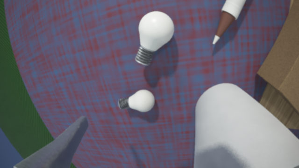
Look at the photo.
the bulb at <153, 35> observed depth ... 97 mm
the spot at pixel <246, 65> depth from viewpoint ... 121 mm
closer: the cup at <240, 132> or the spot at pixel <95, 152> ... The cup at <240, 132>
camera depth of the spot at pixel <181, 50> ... 126 mm
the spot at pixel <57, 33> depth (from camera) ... 134 mm
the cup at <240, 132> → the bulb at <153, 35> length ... 85 mm
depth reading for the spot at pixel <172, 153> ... 187 mm
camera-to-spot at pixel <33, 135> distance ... 1572 mm
